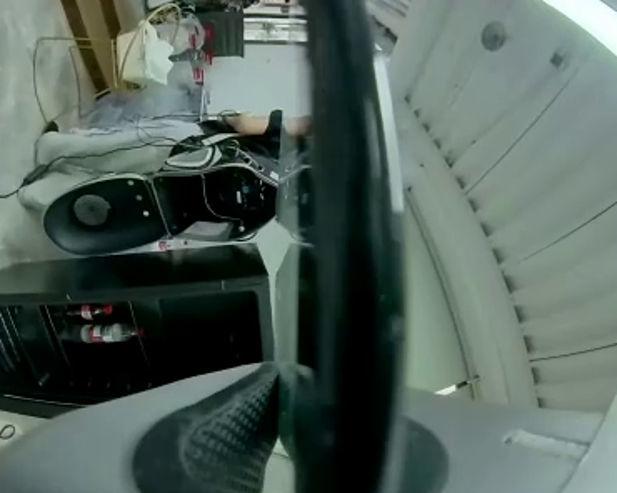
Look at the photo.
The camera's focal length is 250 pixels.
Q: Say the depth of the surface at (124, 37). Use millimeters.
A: About 789 millimeters
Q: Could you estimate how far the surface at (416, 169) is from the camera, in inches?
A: About 90.5 inches
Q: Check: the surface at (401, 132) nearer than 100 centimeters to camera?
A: No
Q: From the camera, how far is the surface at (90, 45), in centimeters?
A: About 94.4 centimeters
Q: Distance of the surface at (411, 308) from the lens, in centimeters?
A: About 195.3 centimeters
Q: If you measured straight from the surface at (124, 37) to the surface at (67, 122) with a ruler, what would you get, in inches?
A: About 22.8 inches
